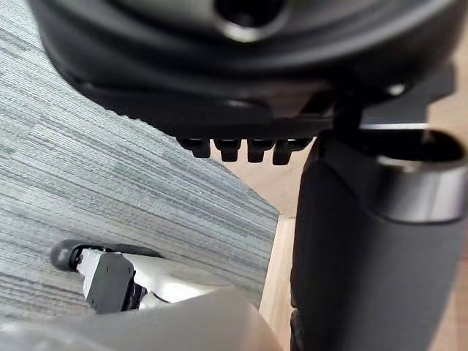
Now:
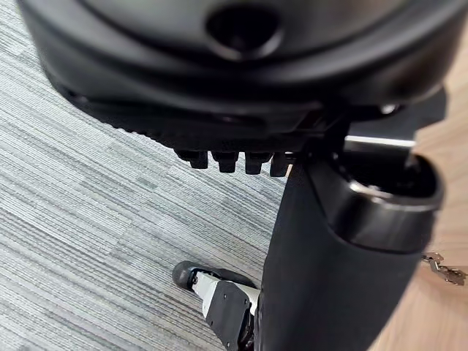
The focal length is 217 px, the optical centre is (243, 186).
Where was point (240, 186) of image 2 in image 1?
[136, 150]
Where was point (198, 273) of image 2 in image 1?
[84, 250]
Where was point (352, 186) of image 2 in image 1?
moved
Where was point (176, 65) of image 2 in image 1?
on the gripper
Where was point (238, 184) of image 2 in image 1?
[133, 148]
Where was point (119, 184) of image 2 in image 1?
out of view
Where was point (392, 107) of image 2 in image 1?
moved
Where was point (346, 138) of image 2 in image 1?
moved
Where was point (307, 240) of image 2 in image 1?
on the gripper
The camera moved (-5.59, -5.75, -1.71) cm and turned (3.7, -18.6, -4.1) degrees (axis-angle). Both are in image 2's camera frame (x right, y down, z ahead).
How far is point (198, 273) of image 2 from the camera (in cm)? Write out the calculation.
Match in image 1: (84, 250)
Lens distortion: small
With the camera's turn undone = (84, 250) rotated by (-3.7, 18.6, 4.1) degrees = (168, 246)
Parallax in x = 168 − 198 = -30 px
Pixels from centre = 168 − 243 = -75 px
Depth = (focal length × move right − pixels from centre × move ahead) ÷ parallax = (217 × (-5.59) − (-75) × (-1.71)) ÷ (-30) = (-1213.03 − 128.25) ÷ (-30) = -1341.28 ÷ (-30) = 44.7 cm
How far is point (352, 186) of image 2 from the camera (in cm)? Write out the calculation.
Match in image 1: it moved, so can't triangulate
Estimated depth ≈ 4.5 cm
